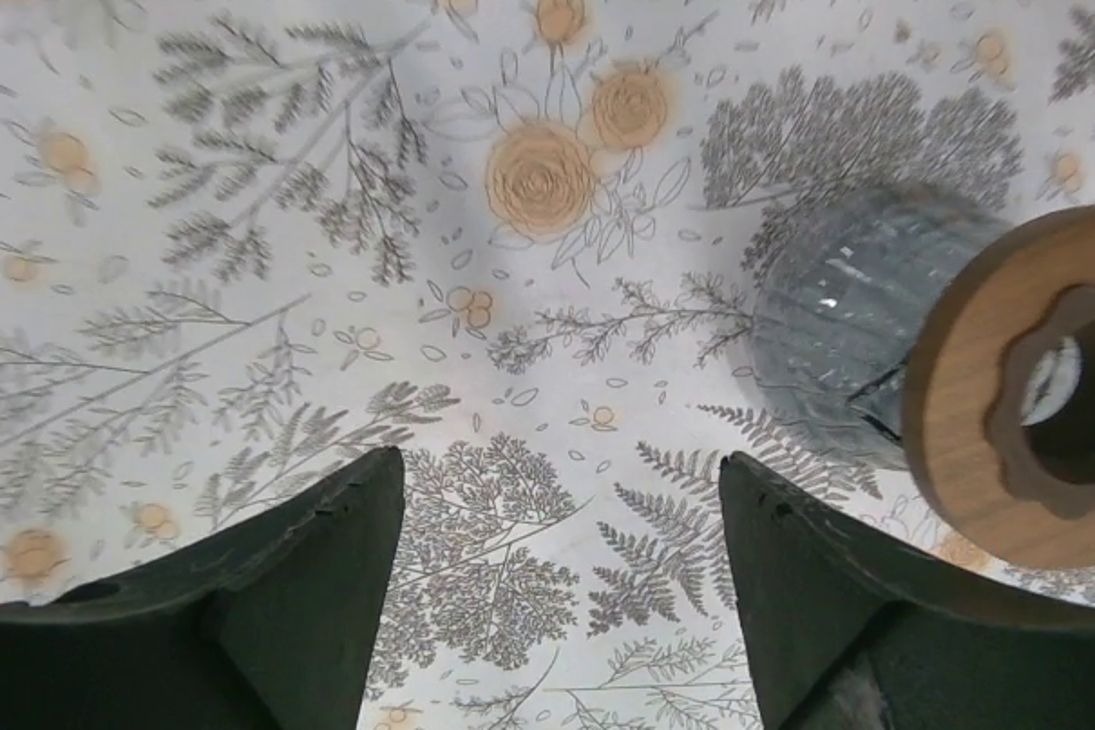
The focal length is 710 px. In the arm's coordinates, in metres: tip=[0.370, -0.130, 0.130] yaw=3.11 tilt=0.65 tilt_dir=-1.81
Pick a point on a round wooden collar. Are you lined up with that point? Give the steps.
Round wooden collar: pixel (1045, 495)
Spot straight below the gripper: (511, 347)
Gap right in the picture ≈ 0.134 m
Gap up in the picture ≈ -0.020 m
Picture right, in the arm's axes = (cos(yaw), sin(yaw)) = (cos(3.11), sin(3.11)) = (-1.000, 0.032)
Picture up, in the arm's axes = (-sin(yaw), cos(yaw)) = (-0.032, -1.000)
Move = gap right × picture right + gap up × picture up = 0.134 × (-1.000, 0.032) + (-0.020) × (-0.032, -1.000) = (-0.133, 0.024) m
Goal = tip + move = (0.370, -0.130) + (-0.133, 0.024) = (0.237, -0.106) m
Length of the move = √((-0.133)² + 0.024²) = 0.135 m
Lined up (within 0.02 m)? 0.135 ≥ 0.02, so no
